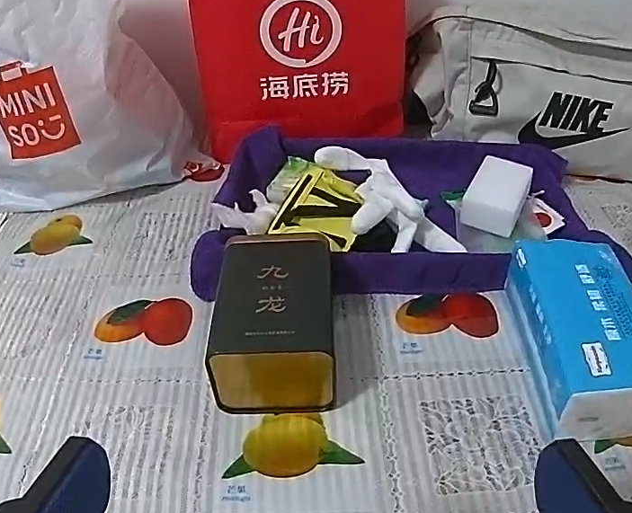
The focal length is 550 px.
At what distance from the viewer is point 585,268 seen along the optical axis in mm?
384

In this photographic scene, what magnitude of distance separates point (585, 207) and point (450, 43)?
9.33 inches

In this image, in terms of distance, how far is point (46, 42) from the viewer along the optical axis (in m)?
0.44

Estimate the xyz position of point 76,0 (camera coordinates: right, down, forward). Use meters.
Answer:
(-0.219, -0.239, 0.437)

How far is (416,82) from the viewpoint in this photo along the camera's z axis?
0.62 metres

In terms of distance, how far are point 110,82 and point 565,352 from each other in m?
0.45

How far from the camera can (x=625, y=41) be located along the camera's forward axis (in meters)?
0.56

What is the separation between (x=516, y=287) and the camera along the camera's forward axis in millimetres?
423

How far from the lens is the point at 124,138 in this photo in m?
0.53

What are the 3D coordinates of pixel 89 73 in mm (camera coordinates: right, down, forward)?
(-211, -174, 467)

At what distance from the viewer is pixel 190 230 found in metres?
0.54

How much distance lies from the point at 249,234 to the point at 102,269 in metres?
0.15

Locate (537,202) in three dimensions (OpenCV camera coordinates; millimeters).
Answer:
(224, -57, 529)

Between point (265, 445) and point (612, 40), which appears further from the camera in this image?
point (612, 40)

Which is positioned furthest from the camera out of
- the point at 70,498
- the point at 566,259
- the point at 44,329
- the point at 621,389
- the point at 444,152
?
the point at 444,152

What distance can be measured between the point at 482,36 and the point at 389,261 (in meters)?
0.31

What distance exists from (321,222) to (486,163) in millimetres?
177

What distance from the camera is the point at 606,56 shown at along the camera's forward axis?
1.853ft

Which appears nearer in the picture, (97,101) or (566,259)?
(566,259)

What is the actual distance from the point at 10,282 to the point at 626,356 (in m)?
0.53

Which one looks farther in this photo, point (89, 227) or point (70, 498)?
point (89, 227)

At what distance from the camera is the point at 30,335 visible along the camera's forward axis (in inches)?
16.68

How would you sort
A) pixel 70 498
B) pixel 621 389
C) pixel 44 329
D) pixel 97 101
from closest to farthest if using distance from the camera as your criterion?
pixel 70 498 → pixel 621 389 → pixel 44 329 → pixel 97 101
